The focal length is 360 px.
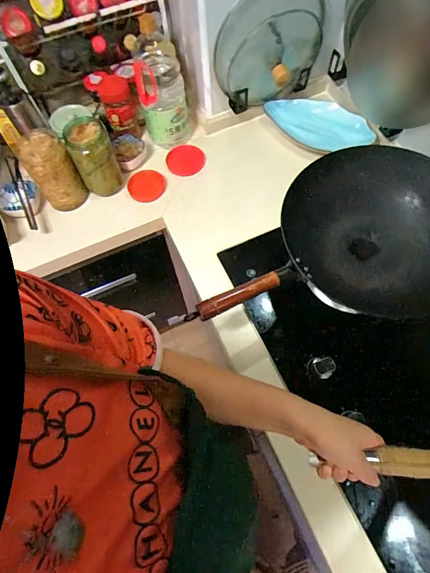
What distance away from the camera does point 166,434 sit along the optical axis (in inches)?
12.76

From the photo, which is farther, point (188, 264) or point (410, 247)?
point (188, 264)

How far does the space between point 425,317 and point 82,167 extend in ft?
2.564

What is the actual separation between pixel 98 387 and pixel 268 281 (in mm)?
375

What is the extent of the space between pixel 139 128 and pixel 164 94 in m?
0.114

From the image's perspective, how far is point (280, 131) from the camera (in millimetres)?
960

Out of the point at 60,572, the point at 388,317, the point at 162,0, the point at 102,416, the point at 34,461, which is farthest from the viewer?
the point at 162,0

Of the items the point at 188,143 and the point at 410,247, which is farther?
the point at 188,143

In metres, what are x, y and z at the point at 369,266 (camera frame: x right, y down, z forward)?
(0.322, -0.043, 0.746)

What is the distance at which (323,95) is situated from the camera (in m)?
1.032

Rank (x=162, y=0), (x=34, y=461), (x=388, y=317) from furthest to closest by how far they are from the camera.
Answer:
1. (x=162, y=0)
2. (x=388, y=317)
3. (x=34, y=461)

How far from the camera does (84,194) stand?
0.863 m

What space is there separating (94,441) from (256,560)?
3.293 feet

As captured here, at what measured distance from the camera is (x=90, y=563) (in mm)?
223

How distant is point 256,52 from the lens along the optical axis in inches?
31.57

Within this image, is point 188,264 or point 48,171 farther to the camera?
point 188,264

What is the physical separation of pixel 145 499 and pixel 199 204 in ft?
2.515

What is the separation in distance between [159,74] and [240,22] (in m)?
0.209

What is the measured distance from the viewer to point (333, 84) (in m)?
0.997

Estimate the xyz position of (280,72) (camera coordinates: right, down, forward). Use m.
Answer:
(0.155, -0.507, 0.846)

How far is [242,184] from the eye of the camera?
966mm

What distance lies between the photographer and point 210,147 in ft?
3.197

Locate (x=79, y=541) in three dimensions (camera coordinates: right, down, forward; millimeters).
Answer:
(-86, 161, 226)
